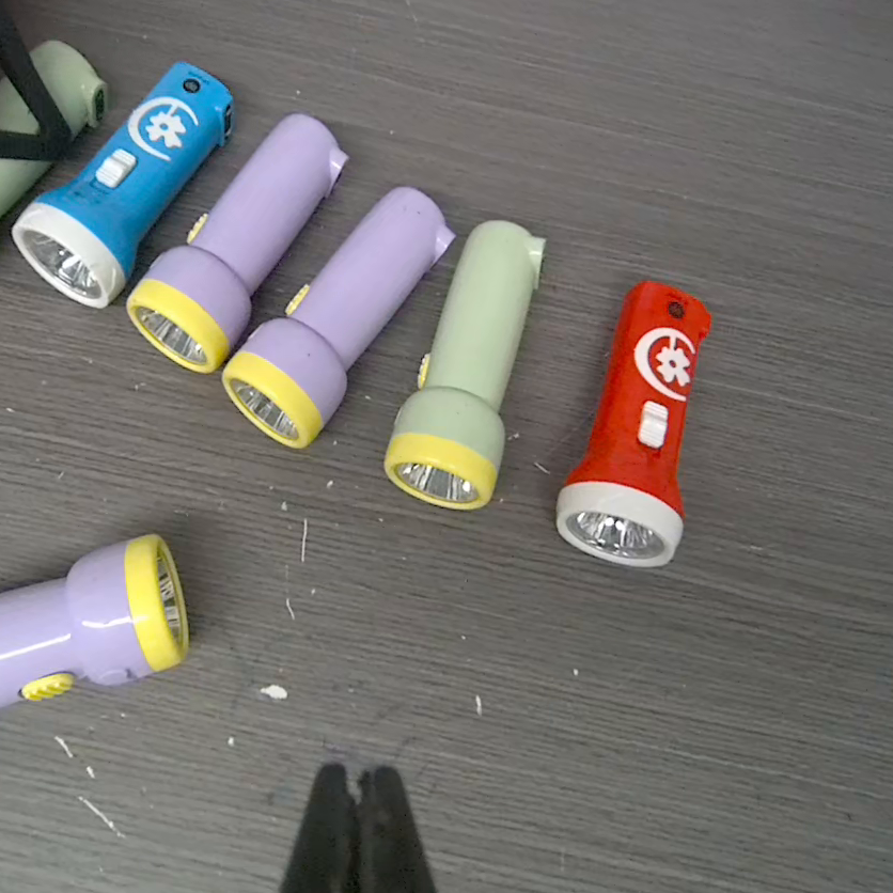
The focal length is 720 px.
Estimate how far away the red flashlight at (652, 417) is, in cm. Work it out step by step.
True span ≈ 11.6 cm
Edges: (604, 560), (693, 297)
Span in the image = √((693 − 604)² + (560 − 297)²) = 278 px
Distance from the camera = focal length × true span ÷ span in the image = 720 × 11.6 ÷ 278 = 30.0 cm
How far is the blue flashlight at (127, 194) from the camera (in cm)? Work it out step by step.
True span ≈ 11.6 cm
Edges: (44, 278), (229, 93)
Span in the image = √((229 − 44)² + (278 − 93)²) = 262 px
Distance from the camera = focal length × true span ÷ span in the image = 720 × 11.6 ÷ 262 = 31.9 cm
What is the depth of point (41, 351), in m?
0.321
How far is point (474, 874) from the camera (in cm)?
26.4
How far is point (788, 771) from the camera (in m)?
0.282
